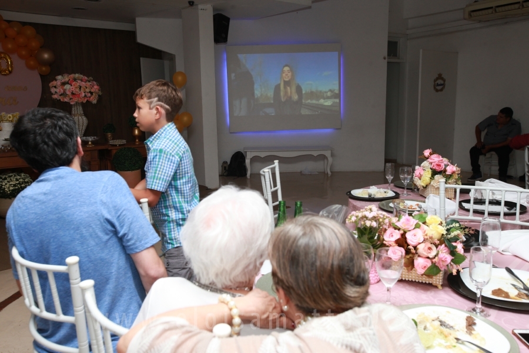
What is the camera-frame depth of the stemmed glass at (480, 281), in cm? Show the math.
Edge pixels: (480, 246), (480, 315)
Physical size across the view ≈ 20.7 cm
Apparent size = 315 - 246 = 69 px
Focal length ≈ 410 px
Distance = focal length · physical size / apparent size = 410 · 20.7 / 69 = 123.0 cm
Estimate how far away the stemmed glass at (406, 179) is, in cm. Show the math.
Edge pixels: (405, 166), (405, 196)
Physical size across the view ≈ 19.7 cm
Apparent size = 196 - 166 = 30 px
Distance = focal length · physical size / apparent size = 410 · 19.7 / 30 = 269.2 cm
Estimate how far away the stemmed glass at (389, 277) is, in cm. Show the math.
Edge pixels: (385, 247), (389, 303)
Physical size across the view ≈ 16.9 cm
Apparent size = √((389 - 385)² + (303 - 247)²) = 56 px
Distance = focal length · physical size / apparent size = 410 · 16.9 / 56 = 123.7 cm
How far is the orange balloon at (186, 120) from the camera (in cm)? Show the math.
Edge pixels: (181, 112), (190, 125)
Physical size across the view ≈ 24.4 cm
Apparent size = √((190 - 181)² + (125 - 112)²) = 16 px
Distance = focal length · physical size / apparent size = 410 · 24.4 / 16 = 625.2 cm
